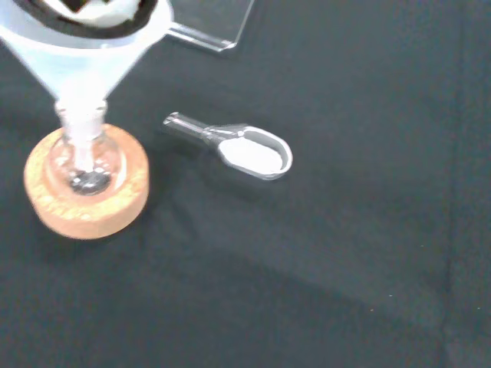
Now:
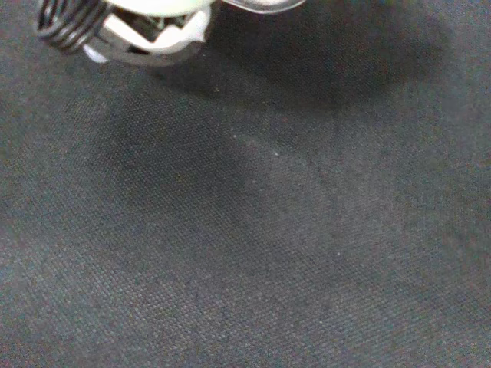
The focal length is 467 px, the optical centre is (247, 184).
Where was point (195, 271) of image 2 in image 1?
[247, 272]
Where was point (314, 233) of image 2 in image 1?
[286, 264]
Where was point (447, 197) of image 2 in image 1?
[331, 256]
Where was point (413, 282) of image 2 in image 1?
[316, 283]
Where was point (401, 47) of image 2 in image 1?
[323, 199]
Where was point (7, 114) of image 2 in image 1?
[184, 212]
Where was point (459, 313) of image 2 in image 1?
[329, 294]
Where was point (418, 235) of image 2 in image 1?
[320, 268]
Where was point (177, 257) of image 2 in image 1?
[242, 267]
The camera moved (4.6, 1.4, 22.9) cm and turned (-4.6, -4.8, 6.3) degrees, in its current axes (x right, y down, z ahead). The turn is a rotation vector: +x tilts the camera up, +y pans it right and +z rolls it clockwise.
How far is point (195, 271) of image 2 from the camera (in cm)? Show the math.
Match in image 1: (247, 272)
Lens distortion: small
Without the rotation = (247, 272) rotated by (4.6, 4.8, -6.3) degrees = (293, 231)
Disparity in x = 293 - 195 = 98 px
Pixels from centre = 293 - 247 = 46 px
Depth = (focal length * move right - pixels from centre * move ahead) / disparity = (467 * 4.6 - 46 * 22.9) / 98 = (2148.2 - 1053.4) / 98 = 1094.8 / 98 = 11.2 cm
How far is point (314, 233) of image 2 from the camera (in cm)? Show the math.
Match in image 1: (286, 264)
Lens distortion: small
Without the rotation = (286, 264) rotated by (4.6, 4.8, -6.3) degrees = (332, 220)
Disparity in x = 332 - 314 = 18 px
Pixels from centre = 332 - 247 = 85 px
Depth = (focal length * move right - pixels from centre * move ahead) / disparity = (467 * 4.6 - 85 * 22.9) / 18 = (2148.2 - 1946.5) / 18 = 201.7 / 18 = 11.2 cm
